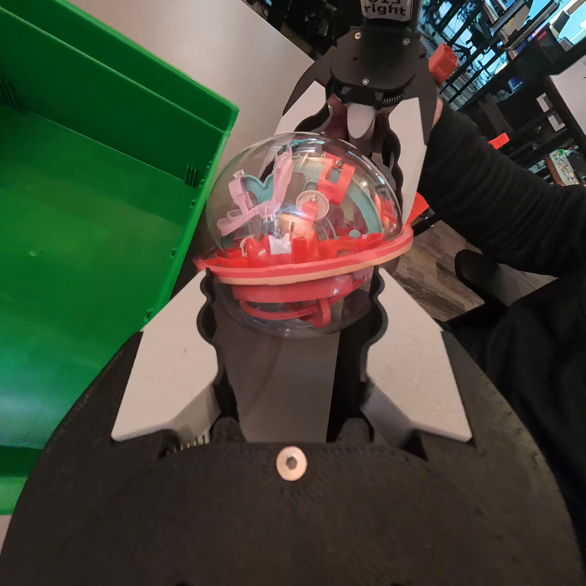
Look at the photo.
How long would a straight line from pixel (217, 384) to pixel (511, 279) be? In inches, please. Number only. 21.7
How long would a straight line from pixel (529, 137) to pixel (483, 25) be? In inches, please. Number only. 128.8
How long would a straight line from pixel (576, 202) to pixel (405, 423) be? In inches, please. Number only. 18.4
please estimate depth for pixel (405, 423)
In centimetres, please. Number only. 6.0
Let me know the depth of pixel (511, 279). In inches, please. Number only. 17.2
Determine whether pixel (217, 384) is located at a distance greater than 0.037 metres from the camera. Yes
